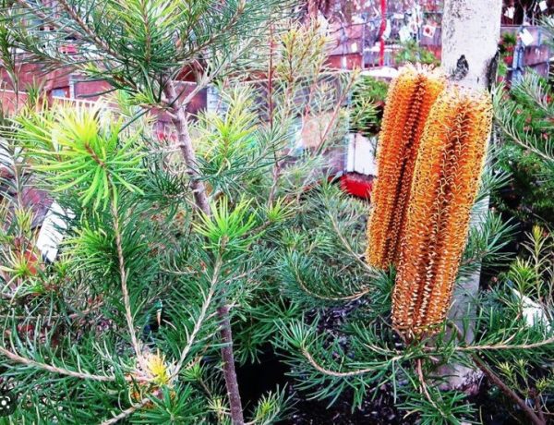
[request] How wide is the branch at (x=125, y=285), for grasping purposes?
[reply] approx. 0.5 centimetres
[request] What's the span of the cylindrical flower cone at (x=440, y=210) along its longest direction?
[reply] approx. 22.7 centimetres
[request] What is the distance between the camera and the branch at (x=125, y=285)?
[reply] approx. 64.9 centimetres
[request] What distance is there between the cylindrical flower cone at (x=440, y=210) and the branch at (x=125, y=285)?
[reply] approx. 29.0 centimetres
